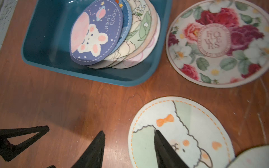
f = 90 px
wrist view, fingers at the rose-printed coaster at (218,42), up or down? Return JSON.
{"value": "up"}
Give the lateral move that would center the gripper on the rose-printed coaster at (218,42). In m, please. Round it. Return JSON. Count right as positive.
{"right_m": 0.17}
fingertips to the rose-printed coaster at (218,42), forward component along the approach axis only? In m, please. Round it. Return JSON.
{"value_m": 0.14}
